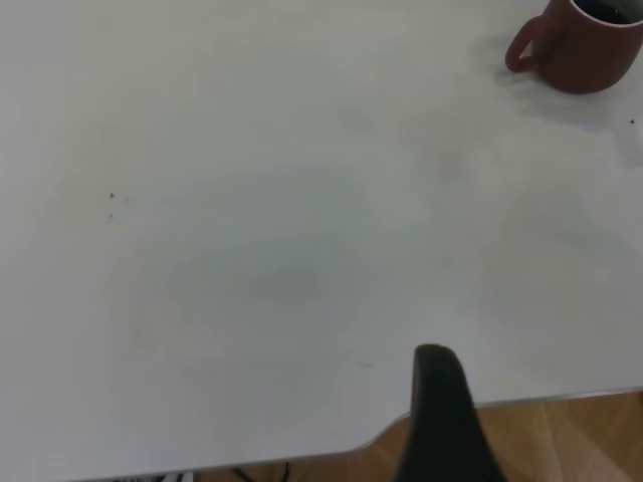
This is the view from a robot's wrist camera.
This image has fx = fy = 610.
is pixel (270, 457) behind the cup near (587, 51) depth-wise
No.
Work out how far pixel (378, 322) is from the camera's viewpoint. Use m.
Approximately 0.487m.
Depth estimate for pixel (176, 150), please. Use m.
Approximately 0.558m.
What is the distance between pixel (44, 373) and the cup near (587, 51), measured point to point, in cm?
Approximately 51.1cm.
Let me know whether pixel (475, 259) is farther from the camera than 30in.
No.
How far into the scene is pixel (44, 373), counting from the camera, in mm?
Approximately 468mm.
